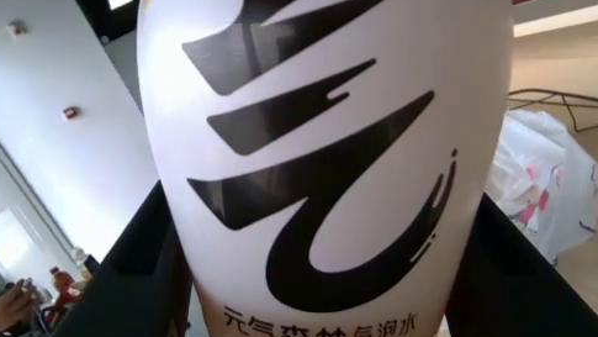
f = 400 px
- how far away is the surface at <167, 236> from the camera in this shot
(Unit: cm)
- It's roughly 8.8 cm from the lens.
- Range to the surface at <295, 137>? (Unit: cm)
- Somewhere near 6.2 cm.
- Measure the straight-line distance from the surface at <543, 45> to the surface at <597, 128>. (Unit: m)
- About 0.225 m.
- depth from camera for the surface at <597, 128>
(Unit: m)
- I'd estimate 0.574 m.
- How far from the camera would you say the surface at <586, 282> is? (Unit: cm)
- Estimated at 35.7 cm.
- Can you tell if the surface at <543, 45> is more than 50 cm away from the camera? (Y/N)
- Y.
